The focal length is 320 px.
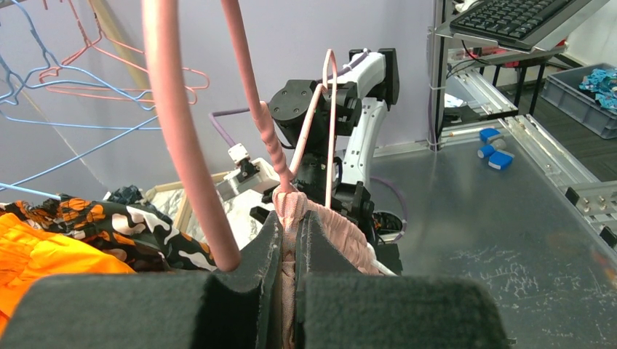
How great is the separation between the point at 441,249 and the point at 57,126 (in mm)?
1038

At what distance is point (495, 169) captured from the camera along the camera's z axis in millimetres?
777

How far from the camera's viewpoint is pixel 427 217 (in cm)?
70.8

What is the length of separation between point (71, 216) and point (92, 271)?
65 mm

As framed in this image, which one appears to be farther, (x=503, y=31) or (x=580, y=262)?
(x=580, y=262)

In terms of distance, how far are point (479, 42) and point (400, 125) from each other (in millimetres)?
354

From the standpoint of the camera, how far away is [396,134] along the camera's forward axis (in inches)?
35.84

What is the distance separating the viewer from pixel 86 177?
96.0 centimetres

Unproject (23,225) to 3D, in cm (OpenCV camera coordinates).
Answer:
(-26.8, 4.4, 29.0)

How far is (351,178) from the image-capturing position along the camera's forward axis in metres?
0.621

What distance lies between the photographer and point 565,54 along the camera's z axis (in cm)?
256.9

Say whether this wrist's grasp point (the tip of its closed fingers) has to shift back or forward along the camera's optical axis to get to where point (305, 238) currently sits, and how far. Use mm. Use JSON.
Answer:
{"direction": "back", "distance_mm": 44}

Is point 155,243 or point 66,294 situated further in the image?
point 155,243

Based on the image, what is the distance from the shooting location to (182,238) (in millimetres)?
360

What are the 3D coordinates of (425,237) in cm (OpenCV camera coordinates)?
(24.4, 12.7, 67.2)

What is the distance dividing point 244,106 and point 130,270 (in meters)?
0.611

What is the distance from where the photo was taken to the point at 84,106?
0.824 m

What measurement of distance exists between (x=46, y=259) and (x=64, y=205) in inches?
2.17

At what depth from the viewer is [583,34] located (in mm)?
2358

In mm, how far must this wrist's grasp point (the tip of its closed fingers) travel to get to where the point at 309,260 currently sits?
63

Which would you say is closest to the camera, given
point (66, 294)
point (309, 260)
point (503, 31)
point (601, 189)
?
point (66, 294)

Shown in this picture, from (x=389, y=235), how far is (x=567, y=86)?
2.198 metres

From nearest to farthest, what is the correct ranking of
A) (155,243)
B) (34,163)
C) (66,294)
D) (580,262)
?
(66,294) → (155,243) → (580,262) → (34,163)

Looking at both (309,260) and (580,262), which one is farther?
(580,262)

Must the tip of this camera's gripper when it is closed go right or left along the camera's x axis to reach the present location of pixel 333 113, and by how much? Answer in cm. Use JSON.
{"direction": "right", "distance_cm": 3.6}

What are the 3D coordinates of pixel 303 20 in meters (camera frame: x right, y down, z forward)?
(-0.019, -0.352, 0.700)

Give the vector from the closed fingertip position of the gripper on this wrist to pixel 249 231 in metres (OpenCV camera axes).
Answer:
(-0.145, 0.114, 0.632)
